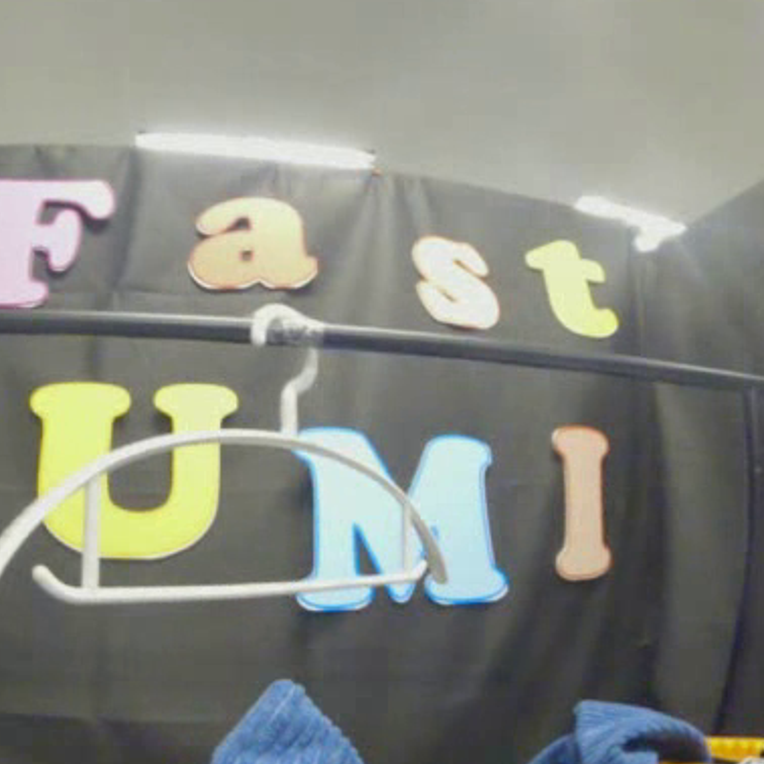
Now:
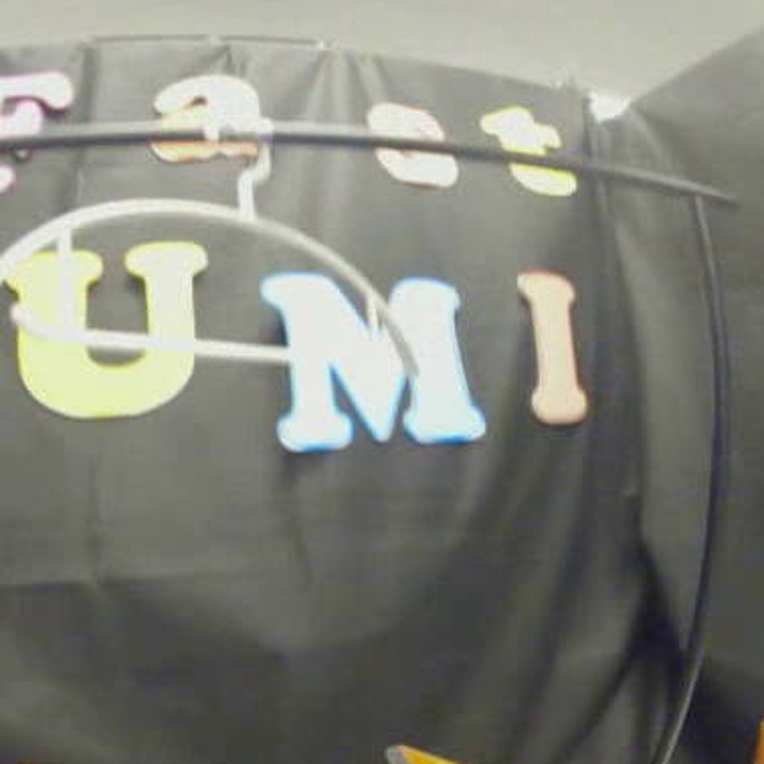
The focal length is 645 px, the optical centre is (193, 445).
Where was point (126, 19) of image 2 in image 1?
[182, 109]
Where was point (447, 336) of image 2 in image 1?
[476, 495]
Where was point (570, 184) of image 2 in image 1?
[612, 325]
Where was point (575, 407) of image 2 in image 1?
[598, 564]
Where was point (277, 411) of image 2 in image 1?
[298, 570]
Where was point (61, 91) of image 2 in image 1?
[103, 201]
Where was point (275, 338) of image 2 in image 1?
[301, 498]
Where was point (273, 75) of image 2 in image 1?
[320, 198]
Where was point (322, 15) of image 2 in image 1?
[367, 125]
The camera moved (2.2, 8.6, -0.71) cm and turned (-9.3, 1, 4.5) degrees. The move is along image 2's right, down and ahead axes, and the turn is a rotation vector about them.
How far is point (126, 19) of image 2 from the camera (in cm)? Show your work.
Same point in image 1: (182, 109)
Lens distortion: too large to triangulate
Depth by eye ≈ 221.0 cm
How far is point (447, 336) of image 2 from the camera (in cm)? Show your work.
Same point in image 1: (476, 495)
Lens distortion: too large to triangulate
Depth by eye ≈ 89.2 cm
